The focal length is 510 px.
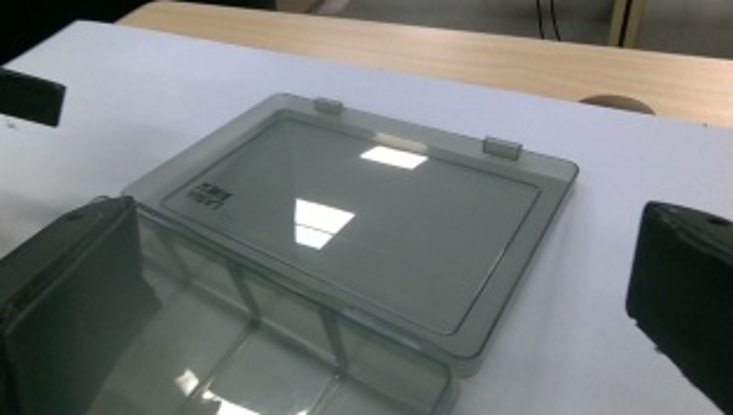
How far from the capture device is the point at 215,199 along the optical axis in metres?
0.290

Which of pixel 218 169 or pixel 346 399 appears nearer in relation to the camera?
pixel 346 399

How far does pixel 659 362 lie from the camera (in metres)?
0.194

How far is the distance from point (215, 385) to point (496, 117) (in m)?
0.214

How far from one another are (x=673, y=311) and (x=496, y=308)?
138 millimetres

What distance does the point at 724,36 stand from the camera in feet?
4.707

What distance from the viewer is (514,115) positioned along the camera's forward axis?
30.6 centimetres

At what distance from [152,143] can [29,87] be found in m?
0.123

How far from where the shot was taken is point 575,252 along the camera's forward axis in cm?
23.2

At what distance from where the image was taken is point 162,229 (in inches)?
9.15

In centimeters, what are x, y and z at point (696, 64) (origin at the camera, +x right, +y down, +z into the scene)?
(22.2, -9.7, 34.9)

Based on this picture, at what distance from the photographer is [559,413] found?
186 millimetres

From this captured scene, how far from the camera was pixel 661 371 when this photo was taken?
19.2cm

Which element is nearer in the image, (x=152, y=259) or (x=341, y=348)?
(x=341, y=348)

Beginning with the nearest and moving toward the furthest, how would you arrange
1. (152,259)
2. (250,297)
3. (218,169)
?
(250,297) → (152,259) → (218,169)

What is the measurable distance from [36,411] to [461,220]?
0.214 meters

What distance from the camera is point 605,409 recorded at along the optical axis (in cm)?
18.5

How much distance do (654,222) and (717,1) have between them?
5.904 ft

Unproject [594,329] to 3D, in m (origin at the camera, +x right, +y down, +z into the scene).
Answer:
(0.089, 0.048, 0.206)

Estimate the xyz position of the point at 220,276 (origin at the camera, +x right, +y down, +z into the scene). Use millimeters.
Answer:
(-70, 33, 240)

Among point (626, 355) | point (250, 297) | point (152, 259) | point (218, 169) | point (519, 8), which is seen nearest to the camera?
point (626, 355)

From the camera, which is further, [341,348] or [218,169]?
[218,169]

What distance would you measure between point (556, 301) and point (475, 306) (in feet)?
0.109
